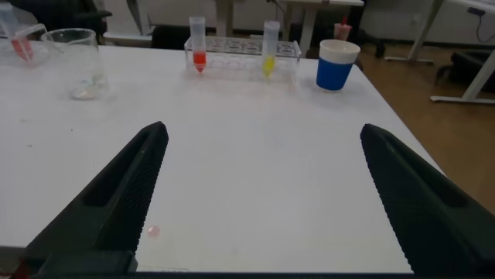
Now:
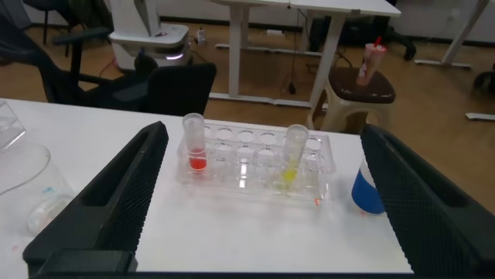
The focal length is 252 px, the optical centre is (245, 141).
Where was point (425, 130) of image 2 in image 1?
[395, 110]
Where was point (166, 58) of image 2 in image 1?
hidden
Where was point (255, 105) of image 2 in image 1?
hidden
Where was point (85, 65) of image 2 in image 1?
hidden
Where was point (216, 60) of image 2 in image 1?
hidden
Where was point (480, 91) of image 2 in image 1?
[442, 80]
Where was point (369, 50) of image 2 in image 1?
[337, 28]
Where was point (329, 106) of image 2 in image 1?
hidden
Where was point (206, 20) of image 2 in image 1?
hidden
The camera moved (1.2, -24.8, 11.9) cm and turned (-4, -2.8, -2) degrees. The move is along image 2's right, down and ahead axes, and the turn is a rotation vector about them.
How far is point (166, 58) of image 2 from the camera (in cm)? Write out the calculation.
In image 1: hidden, so can't triangulate
Depth ≈ 196.1 cm
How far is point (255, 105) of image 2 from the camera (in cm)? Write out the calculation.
In image 1: hidden, so can't triangulate
Depth ≈ 184.0 cm
